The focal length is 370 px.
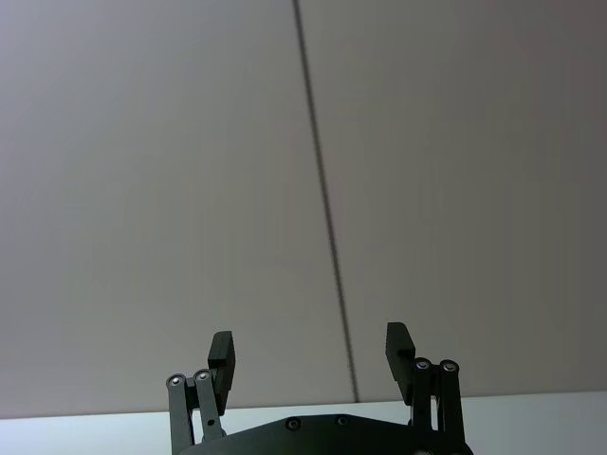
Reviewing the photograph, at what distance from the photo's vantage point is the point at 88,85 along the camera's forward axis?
0.423 meters

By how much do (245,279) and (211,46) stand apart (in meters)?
0.259

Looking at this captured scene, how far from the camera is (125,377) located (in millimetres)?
507

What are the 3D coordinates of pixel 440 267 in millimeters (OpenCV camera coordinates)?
(151, 43, 402)

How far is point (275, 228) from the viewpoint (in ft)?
1.390

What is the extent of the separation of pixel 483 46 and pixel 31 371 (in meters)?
0.698

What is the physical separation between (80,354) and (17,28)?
1.349 ft

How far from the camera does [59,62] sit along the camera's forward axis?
0.422 meters

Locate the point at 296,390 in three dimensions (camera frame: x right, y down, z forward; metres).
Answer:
(-0.005, 0.204, 0.467)

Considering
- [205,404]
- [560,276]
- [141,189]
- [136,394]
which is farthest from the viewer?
[136,394]

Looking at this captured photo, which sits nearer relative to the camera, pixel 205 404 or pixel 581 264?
pixel 205 404

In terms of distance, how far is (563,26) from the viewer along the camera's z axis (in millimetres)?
332

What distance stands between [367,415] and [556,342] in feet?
0.729

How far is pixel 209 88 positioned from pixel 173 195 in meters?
0.128

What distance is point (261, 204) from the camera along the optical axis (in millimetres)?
420

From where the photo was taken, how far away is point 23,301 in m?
0.509

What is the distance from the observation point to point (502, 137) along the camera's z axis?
1.192 feet

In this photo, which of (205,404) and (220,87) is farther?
(220,87)

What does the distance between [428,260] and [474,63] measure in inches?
7.89

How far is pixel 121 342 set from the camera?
0.496 meters

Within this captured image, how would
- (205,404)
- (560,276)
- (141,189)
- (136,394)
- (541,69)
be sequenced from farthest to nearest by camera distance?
1. (136,394)
2. (141,189)
3. (560,276)
4. (541,69)
5. (205,404)

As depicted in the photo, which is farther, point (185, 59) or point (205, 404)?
point (185, 59)

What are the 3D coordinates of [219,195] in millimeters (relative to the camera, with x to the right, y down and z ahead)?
(-92, -37, 426)
